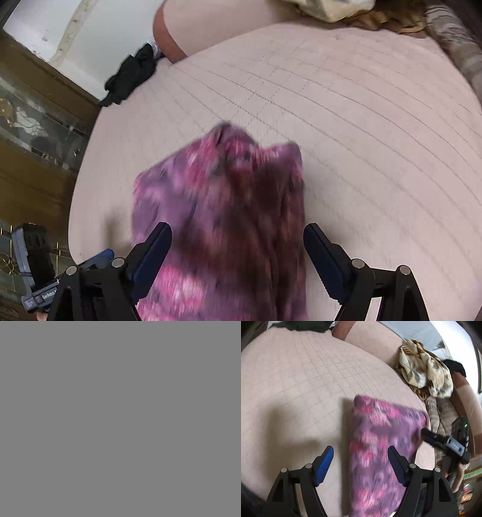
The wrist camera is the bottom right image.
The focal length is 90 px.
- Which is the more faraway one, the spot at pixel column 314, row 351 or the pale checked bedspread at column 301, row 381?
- The spot at pixel column 314, row 351.
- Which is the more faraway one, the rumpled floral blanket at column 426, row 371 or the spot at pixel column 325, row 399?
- The rumpled floral blanket at column 426, row 371.
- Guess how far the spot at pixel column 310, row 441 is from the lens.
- 14.1 cm.
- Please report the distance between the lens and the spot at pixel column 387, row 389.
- 34.1 cm.
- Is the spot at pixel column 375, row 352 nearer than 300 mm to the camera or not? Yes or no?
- No.
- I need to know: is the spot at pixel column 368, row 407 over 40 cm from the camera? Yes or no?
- No.
